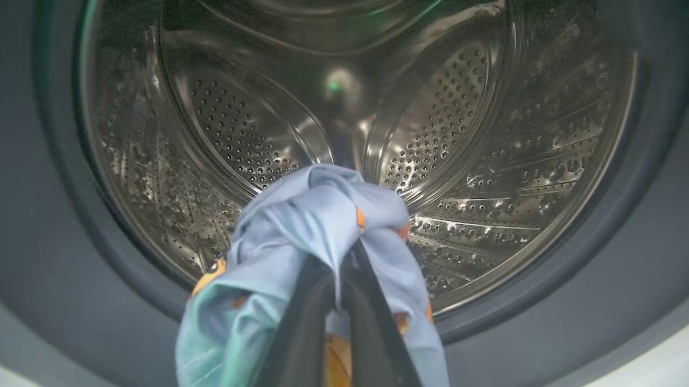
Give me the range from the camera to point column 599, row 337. Approximately 5.5 in
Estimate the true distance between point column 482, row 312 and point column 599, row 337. Approximately 2.9 in
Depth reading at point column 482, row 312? Approximately 7.9 in
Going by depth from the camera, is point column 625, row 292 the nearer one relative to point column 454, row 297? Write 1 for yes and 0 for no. 1
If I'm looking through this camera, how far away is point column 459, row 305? Approximately 8.5 in
